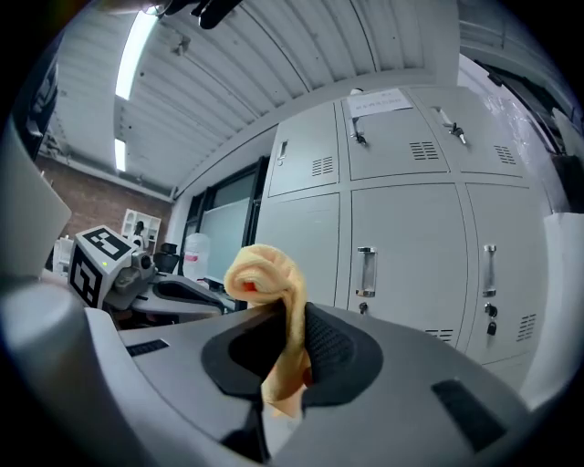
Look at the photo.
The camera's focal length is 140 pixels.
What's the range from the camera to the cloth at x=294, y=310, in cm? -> 8 centimetres
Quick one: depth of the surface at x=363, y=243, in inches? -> 12 inches
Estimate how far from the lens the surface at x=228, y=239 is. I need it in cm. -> 191 centimetres
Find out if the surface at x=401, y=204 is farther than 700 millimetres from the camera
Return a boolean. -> false
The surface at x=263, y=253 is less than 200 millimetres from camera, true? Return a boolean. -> true
